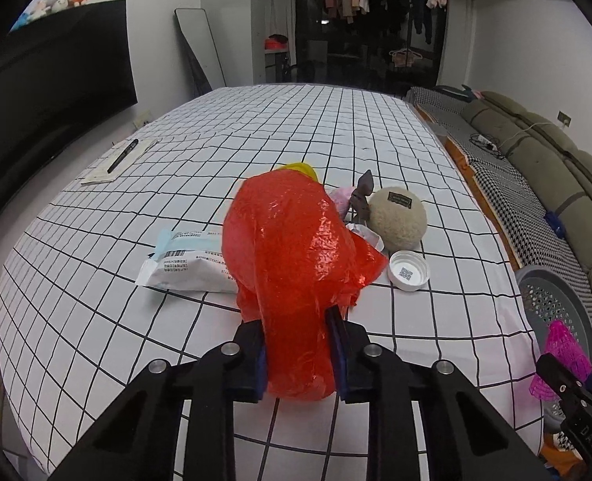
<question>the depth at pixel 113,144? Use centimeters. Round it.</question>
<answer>110 centimeters</answer>
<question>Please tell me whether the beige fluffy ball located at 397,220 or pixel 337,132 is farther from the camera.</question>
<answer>pixel 337,132</answer>
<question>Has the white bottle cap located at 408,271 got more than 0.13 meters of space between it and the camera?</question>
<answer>yes</answer>
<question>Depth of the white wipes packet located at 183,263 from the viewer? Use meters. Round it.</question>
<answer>0.17 meters</answer>
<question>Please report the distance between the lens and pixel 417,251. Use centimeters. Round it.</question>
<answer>23 centimeters</answer>
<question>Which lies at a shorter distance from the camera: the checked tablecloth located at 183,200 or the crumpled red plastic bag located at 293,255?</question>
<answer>the crumpled red plastic bag</answer>
